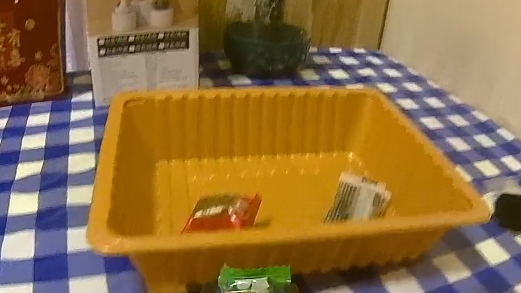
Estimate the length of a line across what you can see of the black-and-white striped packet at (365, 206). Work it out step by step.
Real span ≈ 4.4 cm
Endpoints: (335, 195), (384, 213)
Span in the image = √((384 - 335)² + (213 - 195)²) = 52 px
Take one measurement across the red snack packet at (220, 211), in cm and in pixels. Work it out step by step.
Real span ≈ 5.0 cm
Endpoints: (190, 214), (258, 209)
Span in the image = √((258 - 190)² + (214 - 209)²) = 68 px
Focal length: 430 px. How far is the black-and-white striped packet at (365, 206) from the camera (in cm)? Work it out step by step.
Depth = focal length · real span / span in the image = 430 · 4.4 / 52 = 36.4 cm
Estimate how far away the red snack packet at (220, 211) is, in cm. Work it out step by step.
Depth = focal length · real span / span in the image = 430 · 5.0 / 68 = 31.6 cm
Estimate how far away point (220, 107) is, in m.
0.399
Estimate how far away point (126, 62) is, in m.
0.474
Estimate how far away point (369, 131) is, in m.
0.422
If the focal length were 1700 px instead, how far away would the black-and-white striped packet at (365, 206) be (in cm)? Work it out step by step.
Depth = focal length · real span / span in the image = 1700 · 4.4 / 52 = 143.8 cm
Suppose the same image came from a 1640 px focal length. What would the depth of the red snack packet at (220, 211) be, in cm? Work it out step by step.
Depth = focal length · real span / span in the image = 1640 · 5.0 / 68 = 120.6 cm
